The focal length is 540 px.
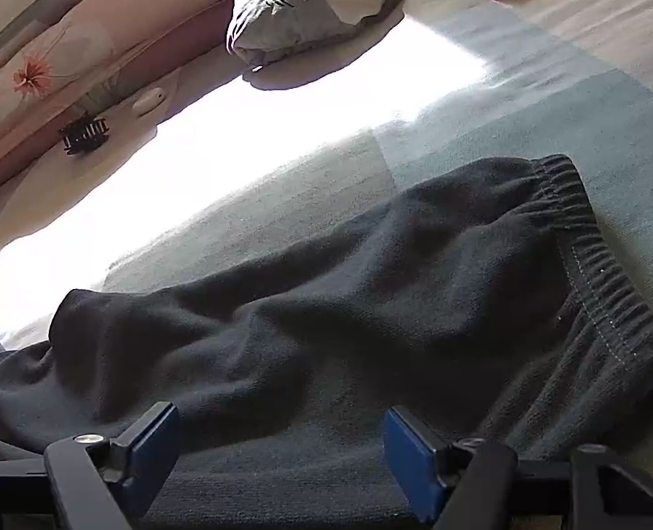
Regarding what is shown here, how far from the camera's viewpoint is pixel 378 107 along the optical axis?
42.1cm

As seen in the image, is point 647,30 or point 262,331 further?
point 647,30

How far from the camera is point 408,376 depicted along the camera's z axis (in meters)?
0.208

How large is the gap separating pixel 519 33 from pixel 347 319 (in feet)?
1.081

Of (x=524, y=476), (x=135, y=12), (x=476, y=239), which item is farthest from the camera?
(x=135, y=12)

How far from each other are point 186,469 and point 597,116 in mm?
292

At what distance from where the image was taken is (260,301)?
273mm

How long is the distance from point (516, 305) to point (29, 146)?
1007mm

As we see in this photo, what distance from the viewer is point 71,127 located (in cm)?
74.9

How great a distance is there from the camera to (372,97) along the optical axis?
0.438 meters

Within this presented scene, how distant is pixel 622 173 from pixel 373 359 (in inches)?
6.24

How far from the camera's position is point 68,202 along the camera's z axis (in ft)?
2.075

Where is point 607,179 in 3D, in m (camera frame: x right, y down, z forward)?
(0.143, -0.044, 0.248)

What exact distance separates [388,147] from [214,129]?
251 millimetres

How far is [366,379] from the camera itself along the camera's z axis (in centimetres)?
22.0

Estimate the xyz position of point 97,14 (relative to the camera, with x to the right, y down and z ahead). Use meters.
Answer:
(-0.376, -0.428, 0.790)

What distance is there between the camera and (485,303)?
20.2 centimetres

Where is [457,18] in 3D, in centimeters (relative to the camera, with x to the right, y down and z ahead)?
(13.5, -24.9, 50.0)

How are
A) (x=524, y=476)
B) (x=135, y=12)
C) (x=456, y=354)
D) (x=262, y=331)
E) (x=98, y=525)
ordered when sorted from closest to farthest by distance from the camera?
(x=98, y=525), (x=524, y=476), (x=456, y=354), (x=262, y=331), (x=135, y=12)

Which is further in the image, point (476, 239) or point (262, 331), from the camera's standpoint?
point (262, 331)

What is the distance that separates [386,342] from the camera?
0.219 metres

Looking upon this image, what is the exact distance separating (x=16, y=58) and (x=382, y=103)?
781mm

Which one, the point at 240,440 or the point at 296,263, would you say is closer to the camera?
the point at 240,440
